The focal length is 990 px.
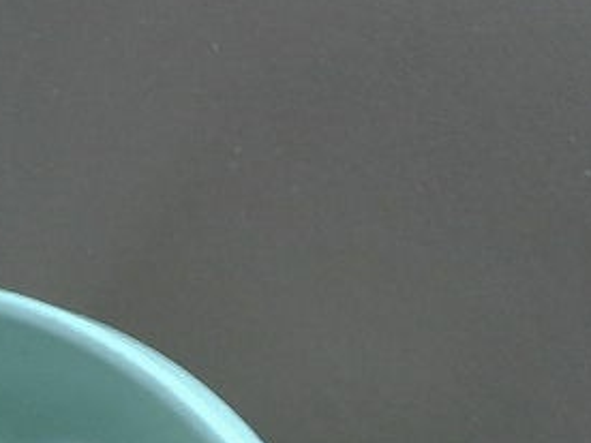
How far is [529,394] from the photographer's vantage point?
0.21 meters

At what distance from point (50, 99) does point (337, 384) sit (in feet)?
0.30

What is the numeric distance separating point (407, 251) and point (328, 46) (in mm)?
48

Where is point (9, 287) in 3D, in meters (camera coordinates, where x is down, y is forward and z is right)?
(0.015, 0.228, -0.066)

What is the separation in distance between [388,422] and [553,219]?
2.17 inches

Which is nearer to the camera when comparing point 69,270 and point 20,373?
point 20,373

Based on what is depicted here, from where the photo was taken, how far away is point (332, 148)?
21.5 centimetres

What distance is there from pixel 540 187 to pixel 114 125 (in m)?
0.10

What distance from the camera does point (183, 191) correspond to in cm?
22.1

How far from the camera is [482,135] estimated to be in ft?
0.69

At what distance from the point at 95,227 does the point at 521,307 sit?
0.10m

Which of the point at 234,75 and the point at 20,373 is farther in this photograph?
the point at 234,75

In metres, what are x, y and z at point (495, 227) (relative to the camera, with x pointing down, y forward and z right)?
(0.001, 0.209, 0.042)

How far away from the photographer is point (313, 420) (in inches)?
8.48

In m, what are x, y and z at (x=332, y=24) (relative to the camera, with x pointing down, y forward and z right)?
(-0.043, 0.215, 0.008)

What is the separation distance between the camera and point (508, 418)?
0.21 m

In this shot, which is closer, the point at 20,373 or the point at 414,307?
the point at 20,373

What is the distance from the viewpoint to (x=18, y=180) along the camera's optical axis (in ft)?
0.75

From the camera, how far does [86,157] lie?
0.23 m

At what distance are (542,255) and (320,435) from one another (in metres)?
0.06

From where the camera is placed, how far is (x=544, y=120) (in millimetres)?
207
